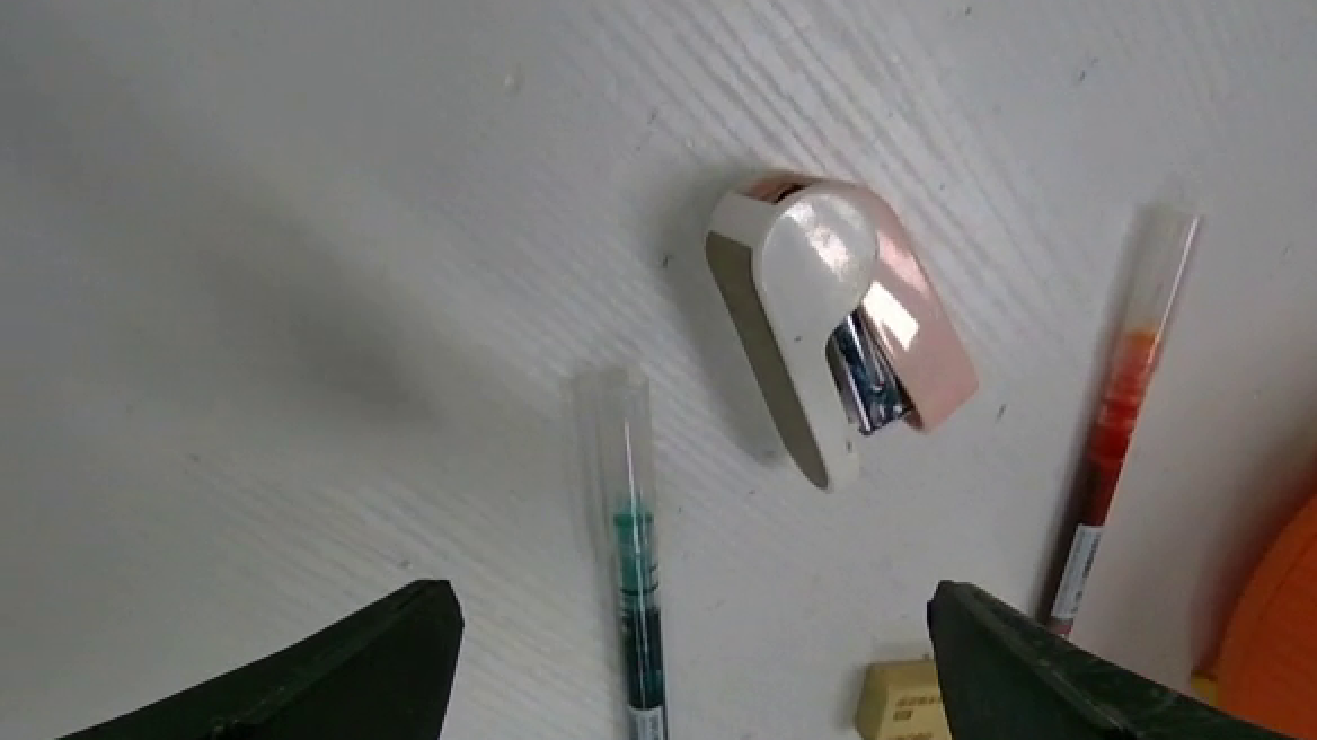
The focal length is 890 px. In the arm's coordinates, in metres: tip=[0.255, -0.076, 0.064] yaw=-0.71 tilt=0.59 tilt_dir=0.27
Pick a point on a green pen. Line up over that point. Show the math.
Green pen: pixel (623, 420)
Going straight down, the gripper lands at: (618, 488)
Offset right in the picture ~ 0.002 m
Offset up in the picture ~ 0.016 m
Picture right, in the arm's axes = (cos(yaw), sin(yaw)) = (cos(-0.71), sin(-0.71)) = (0.758, -0.652)
Picture up, in the arm's axes = (-sin(yaw), cos(yaw)) = (0.652, 0.758)
Move = offset right * picture right + offset up * picture up = 0.002 * (0.758, -0.652) + 0.016 * (0.652, 0.758) = (0.012, 0.011) m
Goal = tip + move = (0.255, -0.076) + (0.012, 0.011) = (0.267, -0.065) m
Distance to move = sqrt(0.012**2 + 0.011**2) = 0.016 m
Lined up to begin with (within 0.02 m)? 0.016 < 0.02, so yes
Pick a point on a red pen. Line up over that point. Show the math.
Red pen: pixel (1169, 231)
Going straight down, the gripper lands at: (618, 488)
Offset right in the picture ~ 0.142 m
Offset up in the picture ~ 0.050 m
Picture right, in the arm's axes = (cos(yaw), sin(yaw)) = (cos(-0.71), sin(-0.71)) = (0.758, -0.652)
Picture up, in the arm's axes = (-sin(yaw), cos(yaw)) = (0.652, 0.758)
Move = offset right * picture right + offset up * picture up = 0.142 * (0.758, -0.652) + 0.050 * (0.652, 0.758) = (0.140, -0.055) m
Goal = tip + move = (0.255, -0.076) + (0.140, -0.055) = (0.395, -0.131) m
Distance to move = sqrt(0.140**2 + (-0.055)**2) = 0.150 m
Lined up to begin with (within 0.02 m)? 0.150 >= 0.02, so no
